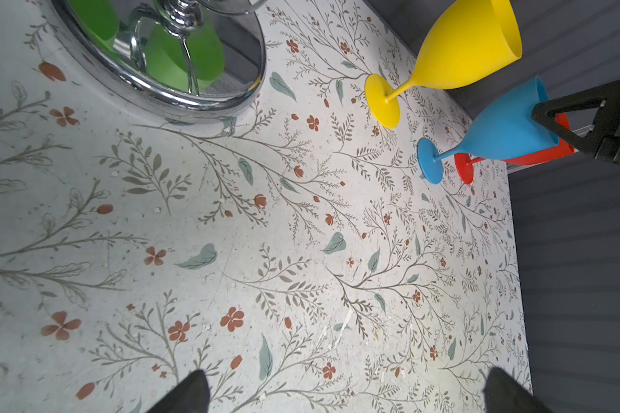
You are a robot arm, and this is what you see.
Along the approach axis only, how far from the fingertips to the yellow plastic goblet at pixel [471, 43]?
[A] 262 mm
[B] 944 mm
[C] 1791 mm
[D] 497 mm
A
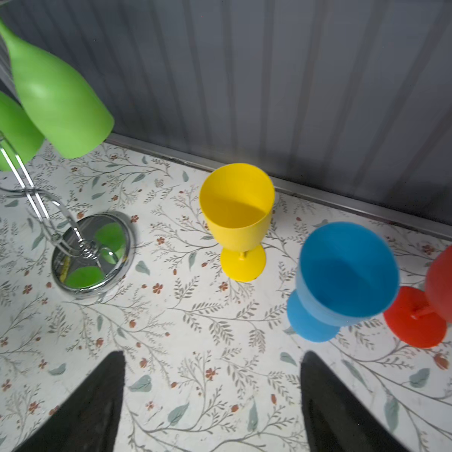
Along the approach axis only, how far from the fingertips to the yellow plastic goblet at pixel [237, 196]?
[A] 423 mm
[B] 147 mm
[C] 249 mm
C
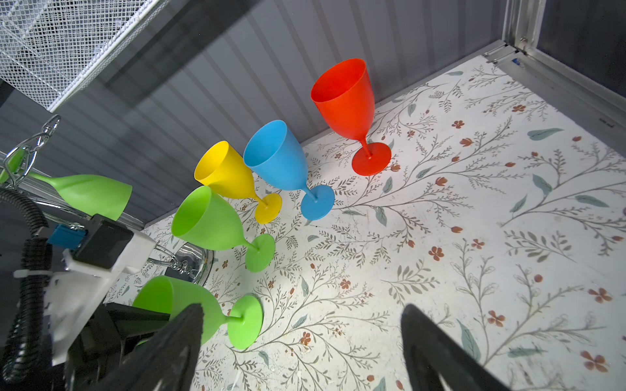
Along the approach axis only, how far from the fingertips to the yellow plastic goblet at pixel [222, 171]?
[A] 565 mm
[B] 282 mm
B
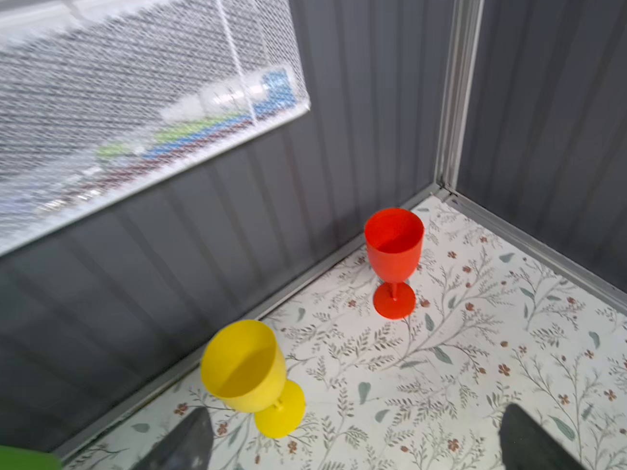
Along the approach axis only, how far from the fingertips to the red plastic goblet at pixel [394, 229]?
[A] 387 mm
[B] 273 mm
A
